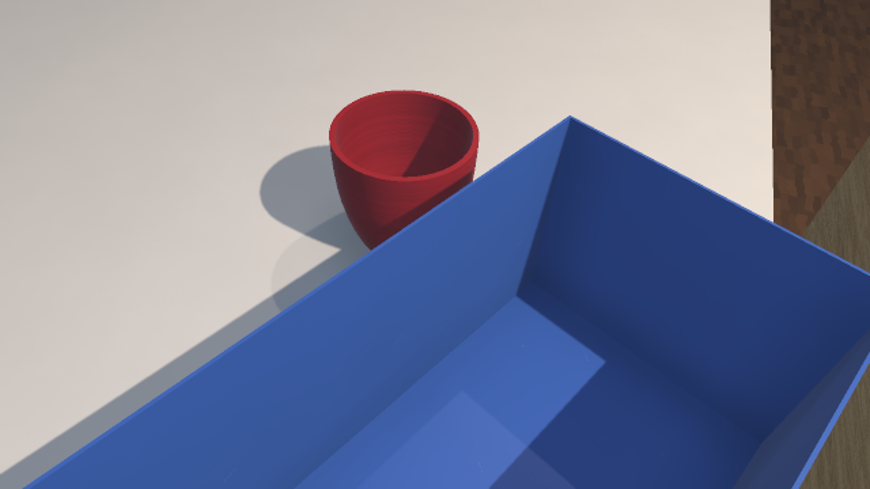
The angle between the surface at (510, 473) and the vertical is 90 degrees.
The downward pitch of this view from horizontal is 47 degrees.
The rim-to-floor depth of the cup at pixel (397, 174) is 7.8 cm.
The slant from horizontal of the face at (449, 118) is 89 degrees.
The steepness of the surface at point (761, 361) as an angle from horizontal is 90 degrees.
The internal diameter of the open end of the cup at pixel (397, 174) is 8.7 cm.
